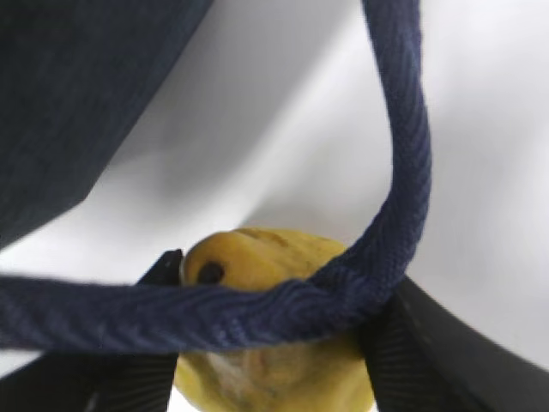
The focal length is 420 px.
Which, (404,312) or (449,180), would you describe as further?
(449,180)

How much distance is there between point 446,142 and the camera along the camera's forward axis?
0.637ft

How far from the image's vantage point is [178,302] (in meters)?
0.083

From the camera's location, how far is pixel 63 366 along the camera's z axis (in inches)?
2.64

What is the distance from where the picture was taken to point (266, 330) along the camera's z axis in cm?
8.3

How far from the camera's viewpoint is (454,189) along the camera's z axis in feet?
0.629

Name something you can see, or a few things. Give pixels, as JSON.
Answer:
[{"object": "handle", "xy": [404, 172]}]

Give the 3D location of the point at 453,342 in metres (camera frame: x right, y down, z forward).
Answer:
(0.031, 0.027, 0.074)

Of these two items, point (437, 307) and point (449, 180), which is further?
point (449, 180)

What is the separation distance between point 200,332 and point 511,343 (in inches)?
6.18

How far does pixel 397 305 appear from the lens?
87mm

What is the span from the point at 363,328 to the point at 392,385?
1.8cm

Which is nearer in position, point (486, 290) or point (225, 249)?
point (225, 249)

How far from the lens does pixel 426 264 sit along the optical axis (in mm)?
189

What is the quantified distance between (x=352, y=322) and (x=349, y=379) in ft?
0.065

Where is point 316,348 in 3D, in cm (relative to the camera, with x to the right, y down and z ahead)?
(0.9, 3.6, 9.6)

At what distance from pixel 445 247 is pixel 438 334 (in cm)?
12.2

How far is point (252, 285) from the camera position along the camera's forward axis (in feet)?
0.306
